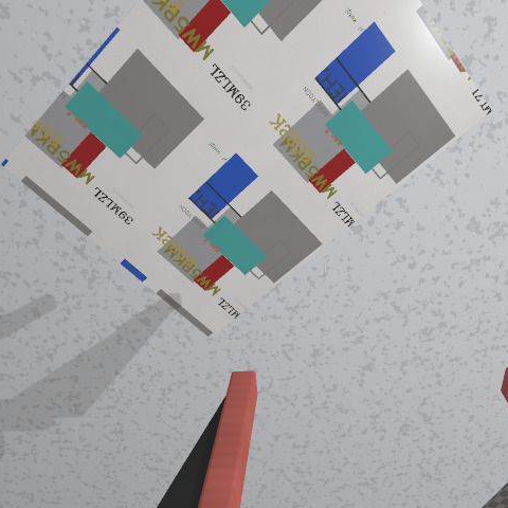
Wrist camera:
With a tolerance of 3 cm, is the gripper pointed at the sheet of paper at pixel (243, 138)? No.
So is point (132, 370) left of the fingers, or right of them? left
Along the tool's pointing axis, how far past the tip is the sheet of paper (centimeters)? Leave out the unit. 23.3
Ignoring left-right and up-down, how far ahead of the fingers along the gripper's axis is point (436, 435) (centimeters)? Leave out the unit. 23.3
